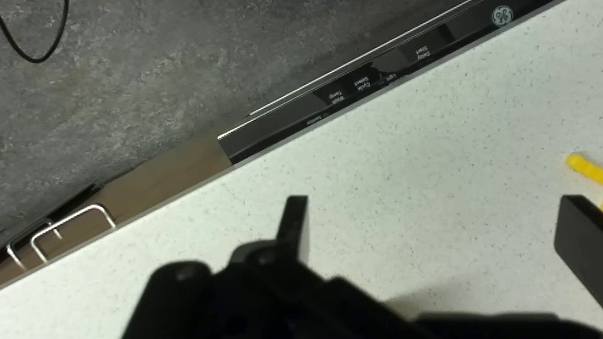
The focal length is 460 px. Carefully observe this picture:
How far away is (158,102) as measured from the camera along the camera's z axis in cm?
128.0

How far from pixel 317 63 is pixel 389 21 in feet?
0.714

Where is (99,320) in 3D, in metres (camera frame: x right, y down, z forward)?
(-0.203, 0.153, 0.493)

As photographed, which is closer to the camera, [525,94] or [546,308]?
[525,94]

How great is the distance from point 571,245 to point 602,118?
13.04 inches

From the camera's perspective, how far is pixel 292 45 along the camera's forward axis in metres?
1.208

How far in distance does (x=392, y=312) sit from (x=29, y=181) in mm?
1512

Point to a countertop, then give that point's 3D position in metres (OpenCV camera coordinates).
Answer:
[439,146], at (0.128, -0.021, 0.419)

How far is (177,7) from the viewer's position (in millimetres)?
1198

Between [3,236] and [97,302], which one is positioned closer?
[97,302]

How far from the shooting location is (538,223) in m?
0.438

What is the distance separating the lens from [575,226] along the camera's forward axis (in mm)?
141

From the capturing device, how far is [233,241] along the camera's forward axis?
456 millimetres

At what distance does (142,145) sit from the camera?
132.2 cm

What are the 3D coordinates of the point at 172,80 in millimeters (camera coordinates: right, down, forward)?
(-342, -238, 1258)

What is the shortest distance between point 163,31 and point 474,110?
3.308 ft

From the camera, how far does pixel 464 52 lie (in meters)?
0.394

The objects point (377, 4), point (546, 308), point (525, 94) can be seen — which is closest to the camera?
point (525, 94)
